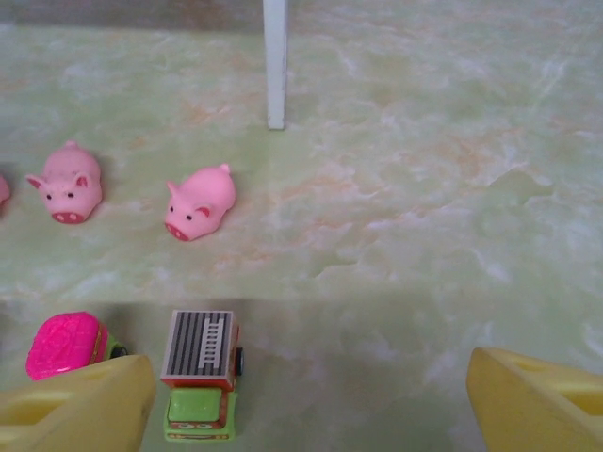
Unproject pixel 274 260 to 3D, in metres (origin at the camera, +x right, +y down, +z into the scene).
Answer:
(-0.017, 0.020, 0.214)

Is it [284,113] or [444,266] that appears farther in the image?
[284,113]

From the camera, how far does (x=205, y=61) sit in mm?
318

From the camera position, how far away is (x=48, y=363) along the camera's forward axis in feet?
0.470

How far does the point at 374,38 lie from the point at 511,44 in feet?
0.459

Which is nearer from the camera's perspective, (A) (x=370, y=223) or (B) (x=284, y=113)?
(A) (x=370, y=223)

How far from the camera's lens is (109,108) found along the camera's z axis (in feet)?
0.912

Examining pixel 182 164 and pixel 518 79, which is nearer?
pixel 182 164

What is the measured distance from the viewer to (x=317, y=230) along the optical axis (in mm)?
228

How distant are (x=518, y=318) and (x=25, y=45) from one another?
43.2 centimetres

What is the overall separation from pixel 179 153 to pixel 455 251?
19.5cm

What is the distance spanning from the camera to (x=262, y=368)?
0.180 metres

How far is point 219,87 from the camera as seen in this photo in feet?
0.984

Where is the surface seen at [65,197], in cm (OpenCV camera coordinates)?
(-13.4, -1.7, 20.5)

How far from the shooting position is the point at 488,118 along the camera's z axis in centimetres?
29.9

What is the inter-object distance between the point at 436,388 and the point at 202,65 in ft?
0.982

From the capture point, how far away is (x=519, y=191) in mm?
256
